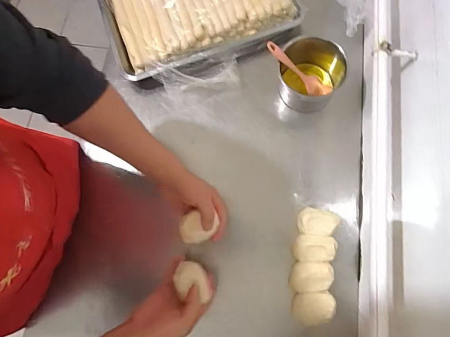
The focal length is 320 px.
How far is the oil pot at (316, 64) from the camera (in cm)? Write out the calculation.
Opposite edges: (312, 36), (312, 112)
True size ≈ 16.0 cm
Apparent size = 112 - 36 = 76 px
Distance from the camera = focal length * true size / apparent size = 320 * 16.0 / 76 = 67.4 cm
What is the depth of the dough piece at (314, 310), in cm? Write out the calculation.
Opposite edges: (291, 308), (336, 308)
True size ≈ 7.7 cm
Apparent size = 336 - 291 = 45 px
Distance from the camera = focal length * true size / apparent size = 320 * 7.7 / 45 = 54.8 cm
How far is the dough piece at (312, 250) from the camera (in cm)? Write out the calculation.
Opposite edges: (293, 247), (336, 251)
True size ≈ 8.1 cm
Apparent size = sqrt((336 - 293)^2 + (251 - 247)^2) = 43 px
Distance from the camera = focal length * true size / apparent size = 320 * 8.1 / 43 = 60.3 cm
